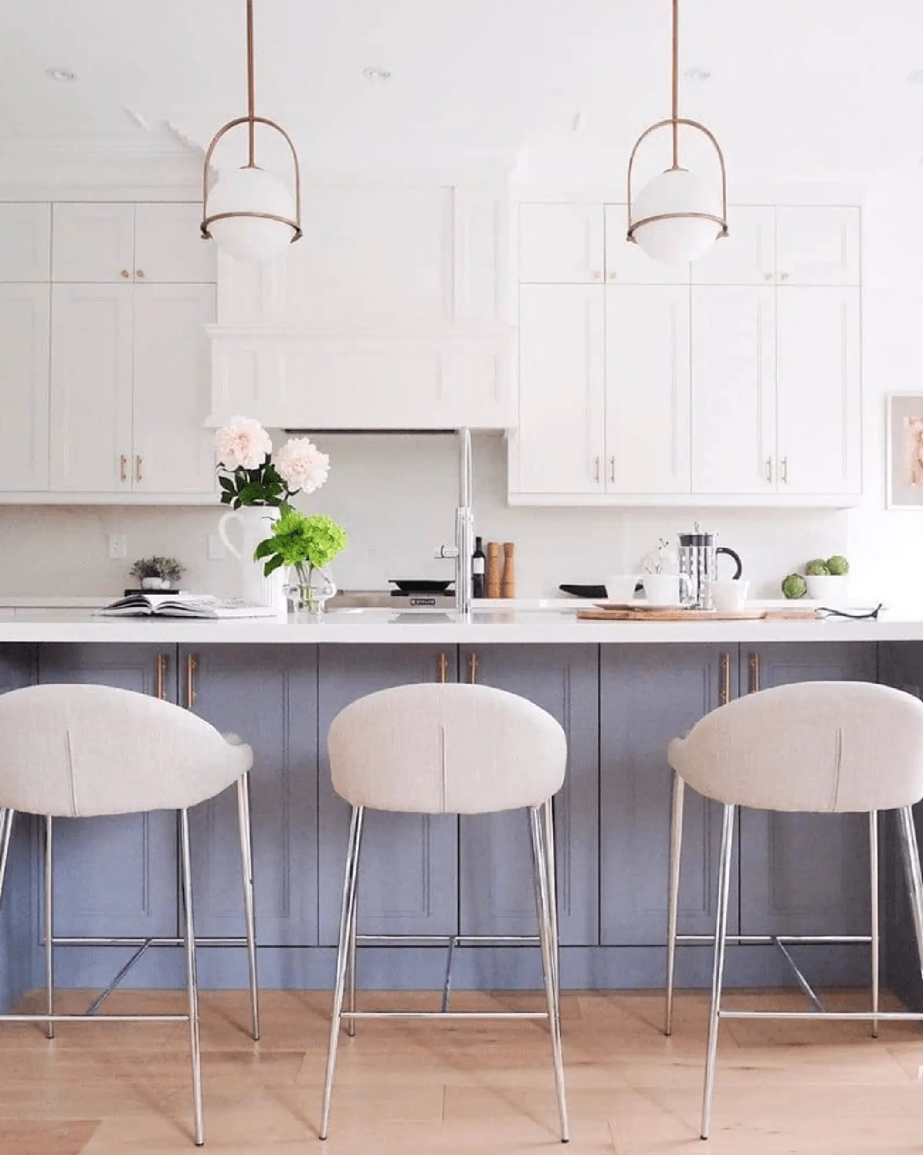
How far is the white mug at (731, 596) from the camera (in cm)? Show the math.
Opposite edges: (710, 596), (747, 596)
Actual size ≈ 9.0 cm
Size in pixels = 747 − 710 = 37 px
Focal length ≈ 1000 px
Distance from the camera = focal length × actual size ÷ size in pixels = 1000 × 9.0 ÷ 37 = 243.2 cm
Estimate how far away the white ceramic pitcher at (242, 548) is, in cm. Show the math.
Opposite edges: (263, 506), (277, 614)
Actual size ≈ 26.8 cm
Size in pixels = √((277 − 263)² + (614 − 506)²) = 109 px
Distance from the camera = focal length × actual size ÷ size in pixels = 1000 × 26.8 ÷ 109 = 245.9 cm
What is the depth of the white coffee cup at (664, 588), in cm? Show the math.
Opposite edges: (643, 590), (681, 590)
Actual size ≈ 9.4 cm
Size in pixels = 681 − 643 = 38 px
Distance from the camera = focal length × actual size ÷ size in pixels = 1000 × 9.4 ÷ 38 = 247.4 cm
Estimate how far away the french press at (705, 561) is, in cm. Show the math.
Opposite edges: (697, 524), (697, 609)
Actual size ≈ 21.4 cm
Size in pixels = 609 − 524 = 85 px
Distance from the camera = focal length × actual size ÷ size in pixels = 1000 × 21.4 ÷ 85 = 251.8 cm
